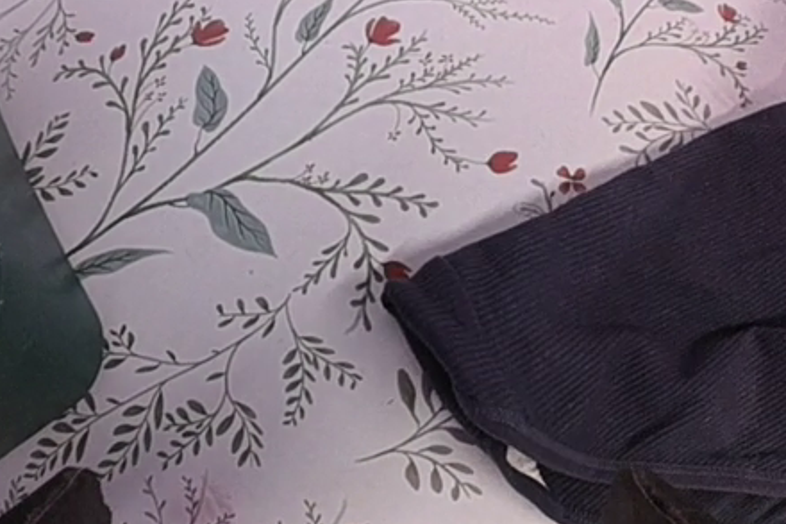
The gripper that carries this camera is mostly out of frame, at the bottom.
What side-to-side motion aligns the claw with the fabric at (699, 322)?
4.5 in to the right, approximately.
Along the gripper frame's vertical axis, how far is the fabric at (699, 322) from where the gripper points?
You'd move 1.0 in down.
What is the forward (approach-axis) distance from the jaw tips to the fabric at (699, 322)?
Around 3.3 in to go.
